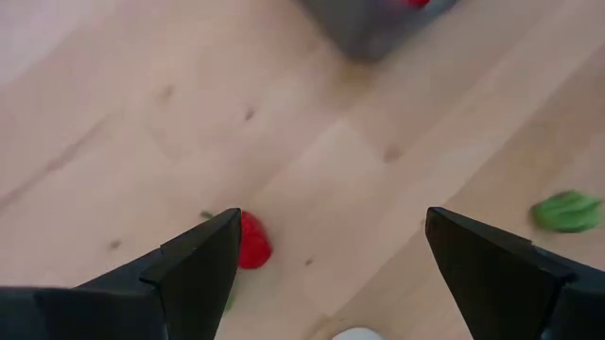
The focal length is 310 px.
Quick check: fingertips to the small elongated green toy vegetable at [568, 213], along the approach axis, how far? Report lengths in cm. Round it. Don't use digits.
=> nine centimetres
How much left-right adjustment before the fingers are lined up with the small elongated green toy vegetable at [568, 213]? Report lengths in cm. Round it. Don't use digits.
=> right seventeen centimetres
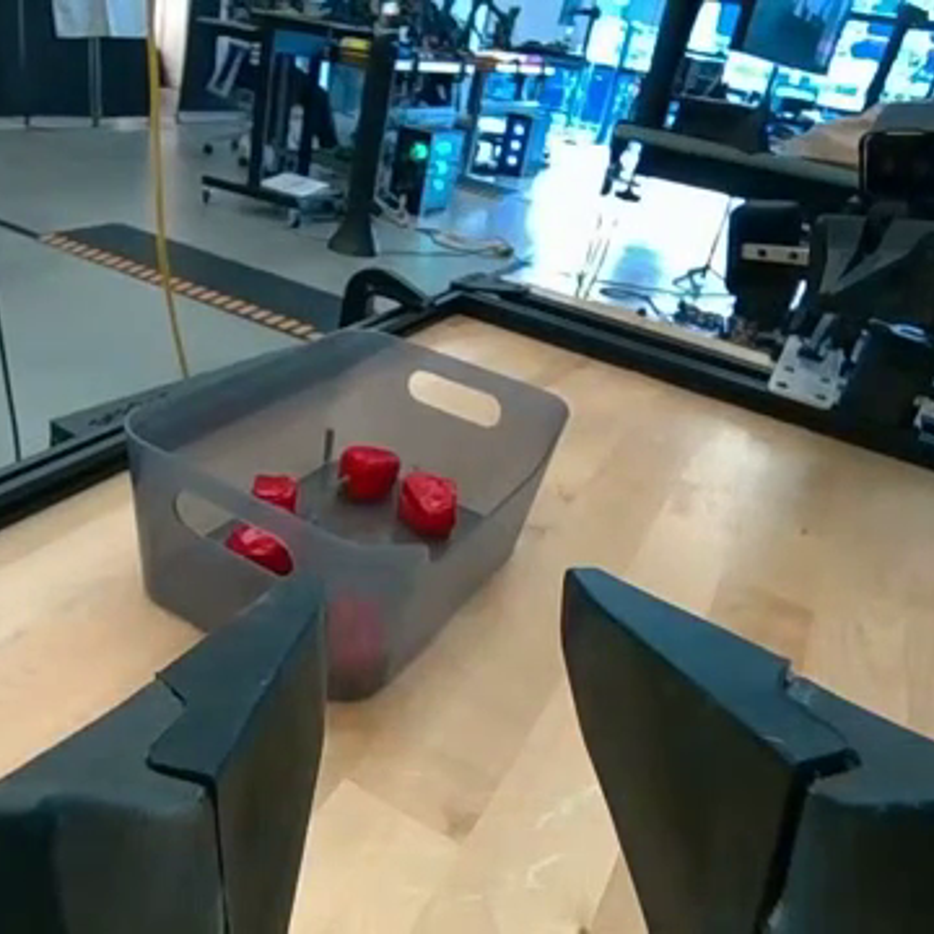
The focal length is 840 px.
Quick check: fingertips to the small pepper at [367, 463], along the approach axis, how far? Report lengths in cm. Round it. Don't use digits.
=> thirty-three centimetres
How much left-right adjustment before the fingers are lined up with the small pepper at [367, 463]? Report lengths in cm. Round it. Don't use digits.
=> left one centimetre
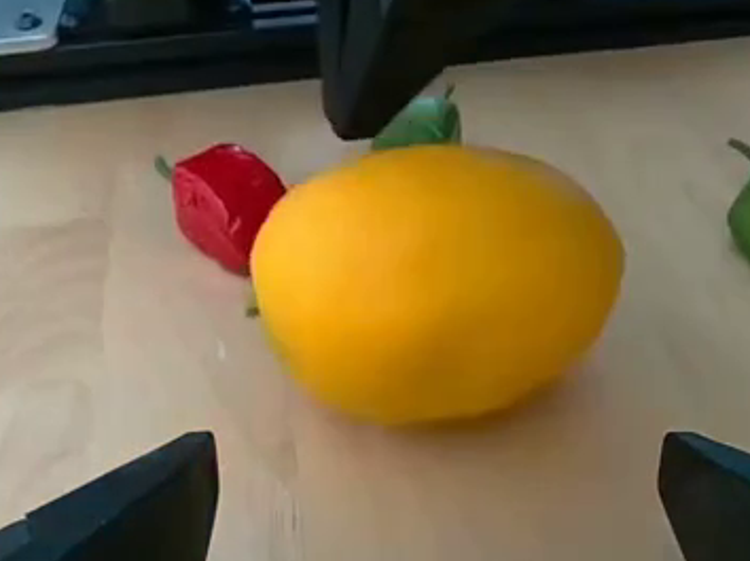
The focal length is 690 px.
Quick check: fingertips to the red pepper at [227, 183], along the approach axis, how far? Report lengths in cm. Round it. Don't use digits.
=> eight centimetres
How much left-right adjustment before the fingers are lined up with the red pepper at [227, 183]? Report lengths in cm. Round it. Don't use digits.
=> left five centimetres
